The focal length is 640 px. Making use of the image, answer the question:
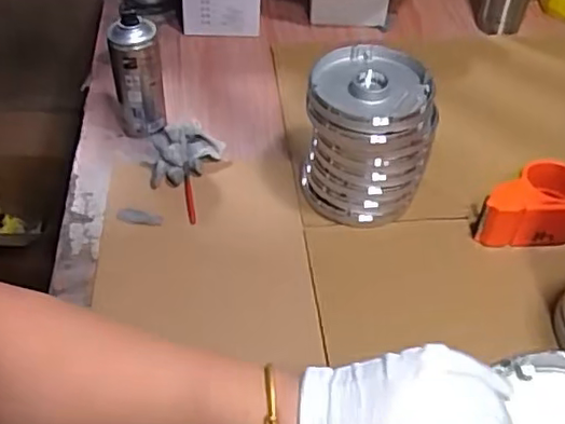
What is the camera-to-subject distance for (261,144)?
2.876ft

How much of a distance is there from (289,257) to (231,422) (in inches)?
15.63

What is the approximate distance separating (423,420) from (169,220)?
0.488 m

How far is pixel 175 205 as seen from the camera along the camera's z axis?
0.779 metres

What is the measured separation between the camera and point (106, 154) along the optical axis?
0.840m

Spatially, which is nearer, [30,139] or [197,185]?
[197,185]

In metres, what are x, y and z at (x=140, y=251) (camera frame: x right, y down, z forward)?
(-0.167, 0.047, 0.747)

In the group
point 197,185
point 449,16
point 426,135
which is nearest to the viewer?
point 426,135

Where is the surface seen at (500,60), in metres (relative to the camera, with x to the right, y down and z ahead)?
(0.337, -0.235, 1.021)

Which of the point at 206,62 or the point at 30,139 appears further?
the point at 30,139

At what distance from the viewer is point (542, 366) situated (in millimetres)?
407

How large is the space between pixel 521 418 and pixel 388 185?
370 millimetres

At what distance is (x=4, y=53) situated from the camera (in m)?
1.271

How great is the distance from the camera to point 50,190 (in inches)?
54.39

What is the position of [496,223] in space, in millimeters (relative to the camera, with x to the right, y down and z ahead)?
(235, 13, 733)

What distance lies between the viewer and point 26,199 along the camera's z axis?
138.7 cm

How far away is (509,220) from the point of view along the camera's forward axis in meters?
0.727

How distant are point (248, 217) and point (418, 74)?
0.253m

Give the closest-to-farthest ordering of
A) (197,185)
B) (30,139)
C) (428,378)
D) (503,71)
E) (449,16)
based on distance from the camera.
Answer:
(428,378)
(197,185)
(503,71)
(449,16)
(30,139)

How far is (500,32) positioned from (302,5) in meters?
0.326

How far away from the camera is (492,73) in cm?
100.2

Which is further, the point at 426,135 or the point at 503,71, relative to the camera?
the point at 503,71

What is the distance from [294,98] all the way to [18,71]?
25.52 inches
